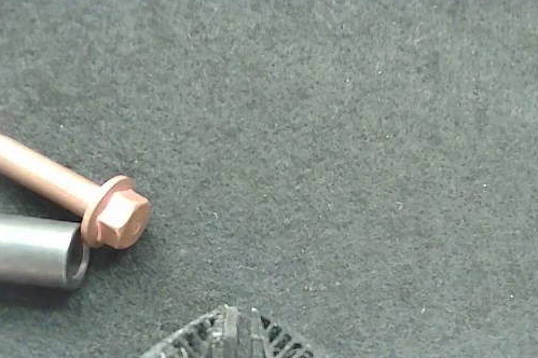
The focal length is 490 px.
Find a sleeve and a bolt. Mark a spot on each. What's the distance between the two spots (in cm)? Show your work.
Sleeve: at (8, 247), depth ≈ 13.8 cm
Bolt: at (30, 173), depth ≈ 14.6 cm
Difference in the image plane ≈ 2.2 cm
Depth difference = 14.6 − 13.8 = 0.8 cm
Straight-line distance = √(difference in the image plane² + depth difference²) = √(2.2² + 0.8²) = 2.3 cm
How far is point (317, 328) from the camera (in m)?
0.152
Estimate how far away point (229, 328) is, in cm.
12.3
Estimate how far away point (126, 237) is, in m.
0.145
